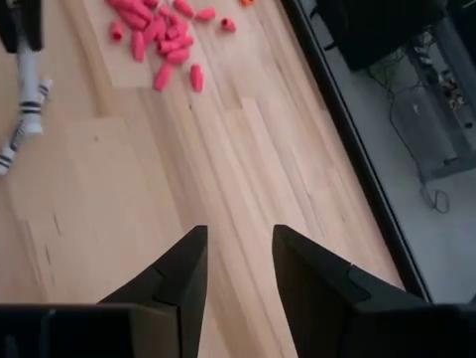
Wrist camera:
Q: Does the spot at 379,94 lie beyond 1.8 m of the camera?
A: Yes
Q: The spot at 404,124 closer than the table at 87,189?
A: No
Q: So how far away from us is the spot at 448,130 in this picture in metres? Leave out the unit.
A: 2.56
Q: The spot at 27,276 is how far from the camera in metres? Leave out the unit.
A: 0.19
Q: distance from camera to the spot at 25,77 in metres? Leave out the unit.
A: 0.15
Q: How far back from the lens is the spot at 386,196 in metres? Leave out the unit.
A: 0.44
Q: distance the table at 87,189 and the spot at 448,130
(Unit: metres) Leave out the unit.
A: 2.91
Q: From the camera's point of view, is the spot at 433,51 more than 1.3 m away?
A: Yes
